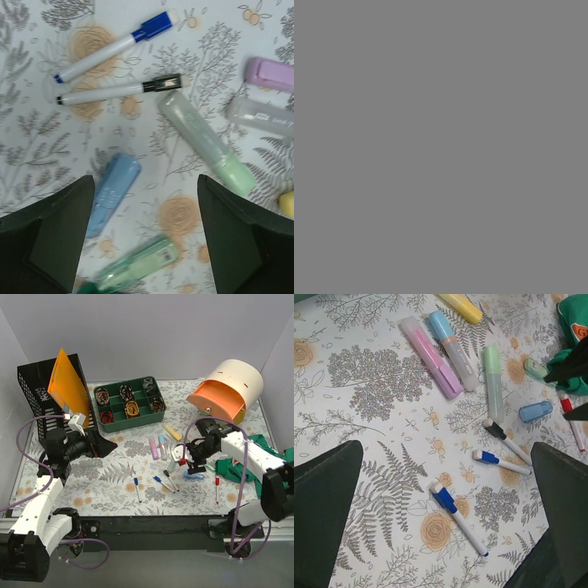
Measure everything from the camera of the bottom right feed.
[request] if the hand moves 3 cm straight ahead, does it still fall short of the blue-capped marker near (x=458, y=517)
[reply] yes
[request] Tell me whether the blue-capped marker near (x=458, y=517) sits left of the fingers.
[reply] no
